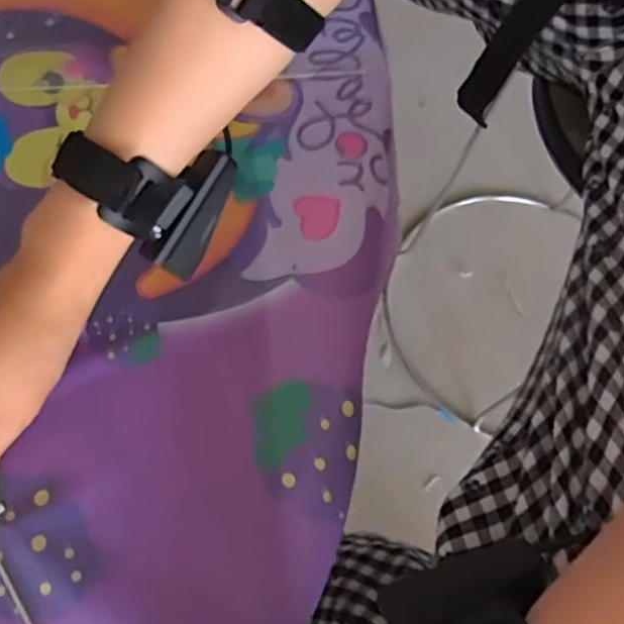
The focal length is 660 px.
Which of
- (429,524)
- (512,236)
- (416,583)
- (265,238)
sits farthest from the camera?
(512,236)

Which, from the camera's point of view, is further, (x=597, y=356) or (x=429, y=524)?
(x=429, y=524)

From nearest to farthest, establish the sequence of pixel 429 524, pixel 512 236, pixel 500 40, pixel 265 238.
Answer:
pixel 265 238 → pixel 500 40 → pixel 429 524 → pixel 512 236

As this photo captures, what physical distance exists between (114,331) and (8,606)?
0.468 feet

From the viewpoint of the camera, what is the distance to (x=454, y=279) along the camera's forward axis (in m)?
0.918

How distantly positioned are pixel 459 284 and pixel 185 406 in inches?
24.61

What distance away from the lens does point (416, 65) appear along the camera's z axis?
999 mm

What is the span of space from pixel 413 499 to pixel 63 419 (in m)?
0.567

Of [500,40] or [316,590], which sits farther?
[500,40]

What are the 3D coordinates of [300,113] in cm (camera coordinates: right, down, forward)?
(-0.9, -13.7, 43.5)

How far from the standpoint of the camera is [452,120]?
1.003 m

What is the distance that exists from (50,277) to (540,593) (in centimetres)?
25.1

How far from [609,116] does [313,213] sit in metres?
0.188

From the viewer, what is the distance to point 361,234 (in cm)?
40.3

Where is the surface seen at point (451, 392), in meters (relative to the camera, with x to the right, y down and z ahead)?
(0.172, 0.096, 0.867)

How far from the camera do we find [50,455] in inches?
13.35

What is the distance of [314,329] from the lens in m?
0.383

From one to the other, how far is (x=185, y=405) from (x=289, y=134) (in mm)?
190

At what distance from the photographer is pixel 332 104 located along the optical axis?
440 millimetres

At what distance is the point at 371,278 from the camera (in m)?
0.403

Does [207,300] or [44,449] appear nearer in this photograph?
[44,449]

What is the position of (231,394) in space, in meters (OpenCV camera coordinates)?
(-0.046, 0.043, 0.364)

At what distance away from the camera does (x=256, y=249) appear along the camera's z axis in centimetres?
39.4
